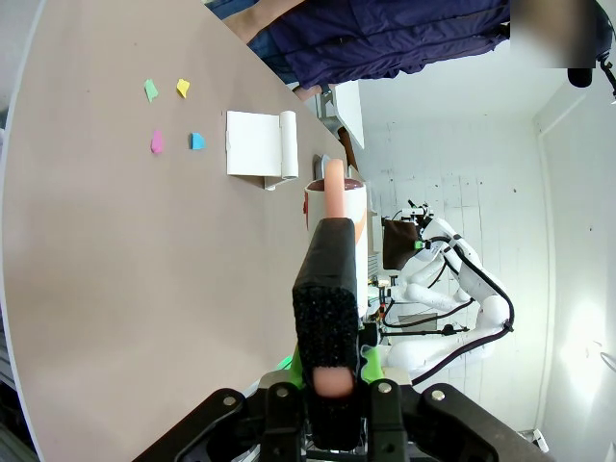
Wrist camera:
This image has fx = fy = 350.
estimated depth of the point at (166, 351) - 357 millimetres.
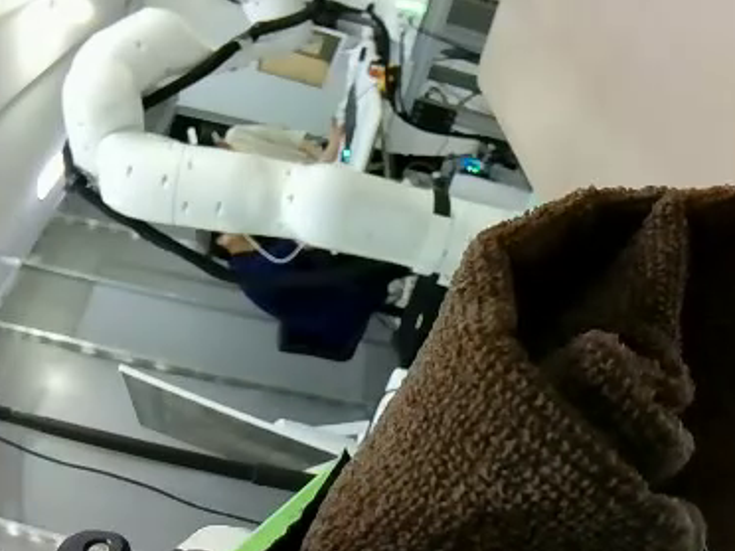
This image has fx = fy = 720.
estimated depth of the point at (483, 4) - 2421 millimetres.
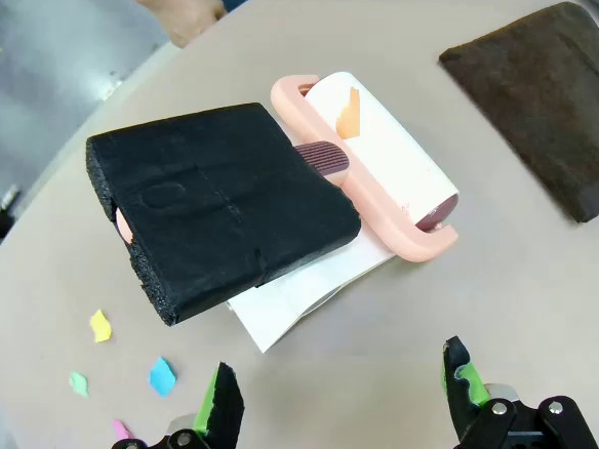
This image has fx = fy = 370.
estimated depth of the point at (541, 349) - 204 millimetres.
